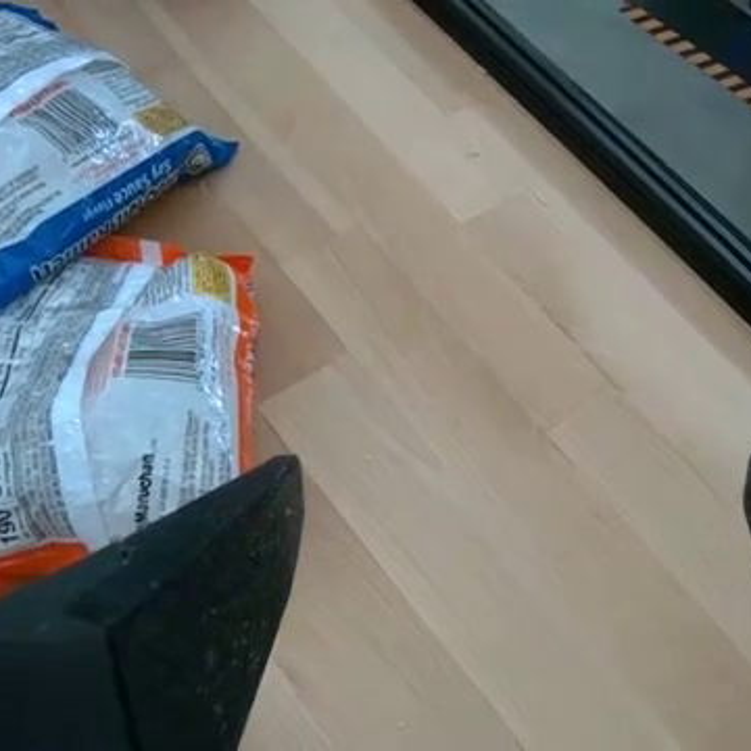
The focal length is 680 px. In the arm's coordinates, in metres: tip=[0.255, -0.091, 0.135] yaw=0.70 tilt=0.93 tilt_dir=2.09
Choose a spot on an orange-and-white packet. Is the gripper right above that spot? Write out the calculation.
Orange-and-white packet: at (69, 441)
Spot straight below the gripper: (392, 647)
Offset right in the image ≈ -0.103 m
Offset up in the image ≈ 0.041 m
Image right, in the arm's axes = (cos(yaw), sin(yaw)) = (cos(0.70), sin(0.70)) = (0.765, 0.644)
Image up, in the arm's axes = (-sin(yaw), cos(yaw)) = (-0.644, 0.765)
Move = offset right × image right + offset up × image up = -0.103 × (0.765, 0.644) + 0.041 × (-0.644, 0.765) = (-0.105, -0.035) m
Goal = tip + move = (0.255, -0.091) + (-0.105, -0.035) = (0.150, -0.126) m
Length of the move = √((-0.105)² + (-0.035)²) = 0.111 m
Lined up (within 0.02 m)? 0.111 ≥ 0.02, so no
